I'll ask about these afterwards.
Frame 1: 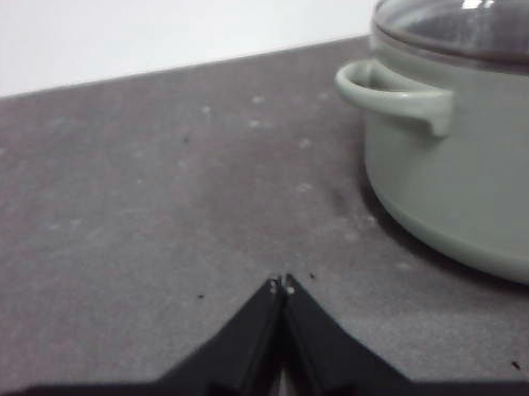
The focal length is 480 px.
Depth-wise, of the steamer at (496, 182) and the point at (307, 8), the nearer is the steamer at (496, 182).
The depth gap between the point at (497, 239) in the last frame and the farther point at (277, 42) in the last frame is 532 mm.
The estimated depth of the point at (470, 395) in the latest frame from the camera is 55 mm.
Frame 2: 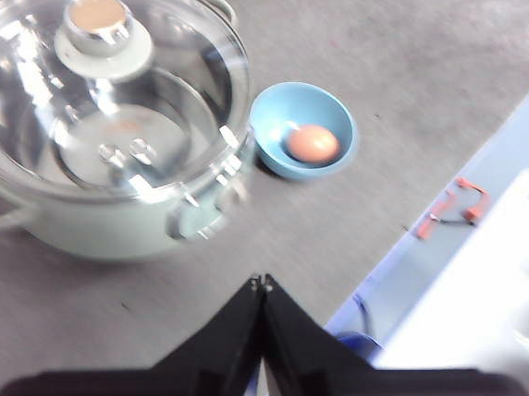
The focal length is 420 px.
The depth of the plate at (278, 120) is 501 mm.
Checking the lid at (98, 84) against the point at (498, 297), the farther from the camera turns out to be the point at (498, 297).
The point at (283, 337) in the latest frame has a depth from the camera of 90 mm.
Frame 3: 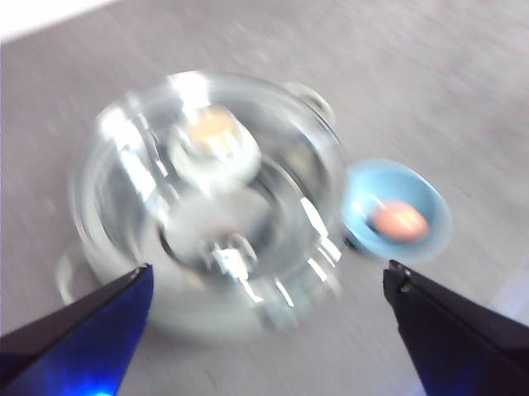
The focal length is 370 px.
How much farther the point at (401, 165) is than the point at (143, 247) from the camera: 119 mm.
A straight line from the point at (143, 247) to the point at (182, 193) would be 76 mm long.
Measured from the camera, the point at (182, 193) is 433 mm away.
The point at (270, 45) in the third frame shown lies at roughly 627 mm from the camera.
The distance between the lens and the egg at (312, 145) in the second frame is 475 mm.
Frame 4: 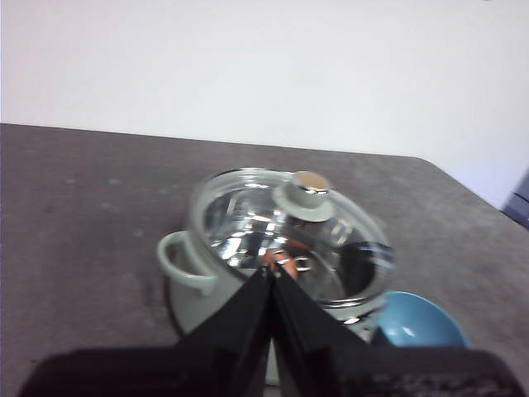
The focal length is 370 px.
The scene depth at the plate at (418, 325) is 499 mm.
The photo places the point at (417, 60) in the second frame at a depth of 615 mm.
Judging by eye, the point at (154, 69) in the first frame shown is 768 mm from the camera.
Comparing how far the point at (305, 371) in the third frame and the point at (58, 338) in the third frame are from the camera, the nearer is the point at (58, 338) in the third frame.
